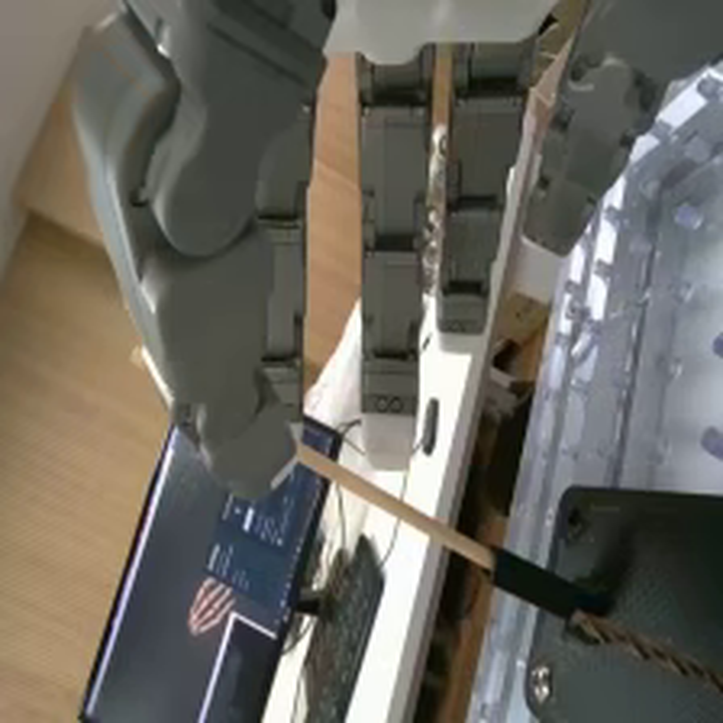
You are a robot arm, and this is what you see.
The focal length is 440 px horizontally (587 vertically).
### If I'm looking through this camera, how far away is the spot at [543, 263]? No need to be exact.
Roughly 646 millimeters from the viewpoint.

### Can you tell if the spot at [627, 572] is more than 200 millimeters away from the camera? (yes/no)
No

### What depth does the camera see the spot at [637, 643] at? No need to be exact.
Roughly 81 millimeters.

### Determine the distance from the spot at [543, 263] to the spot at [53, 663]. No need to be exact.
About 2759 millimeters.

